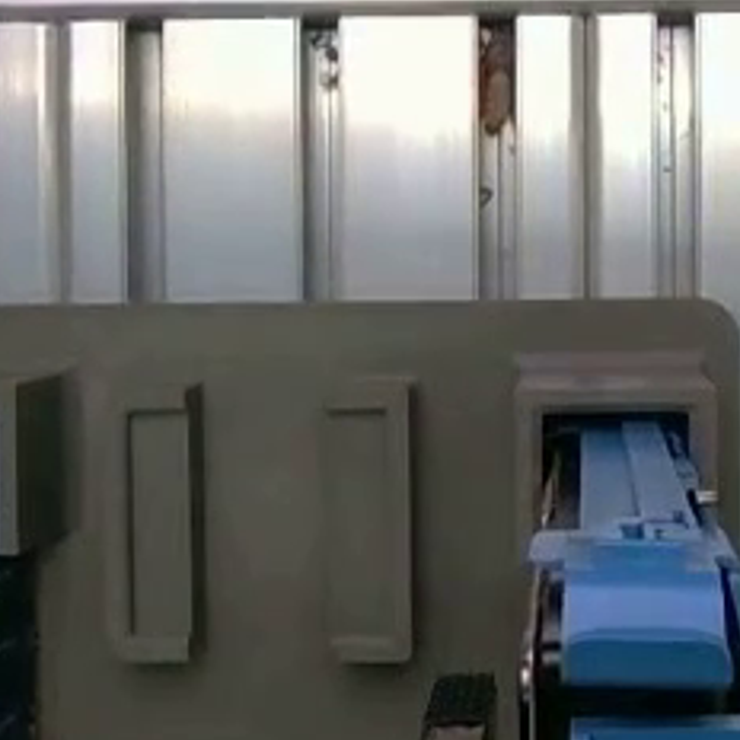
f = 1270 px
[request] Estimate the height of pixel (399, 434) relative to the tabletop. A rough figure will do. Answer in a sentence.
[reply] Its height is 18 mm.
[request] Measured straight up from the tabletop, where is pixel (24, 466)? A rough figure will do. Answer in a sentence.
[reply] It's 27 mm up.
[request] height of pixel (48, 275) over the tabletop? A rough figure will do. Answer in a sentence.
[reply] Its height is 0 mm.
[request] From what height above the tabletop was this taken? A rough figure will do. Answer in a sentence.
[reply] It's 286 mm up.
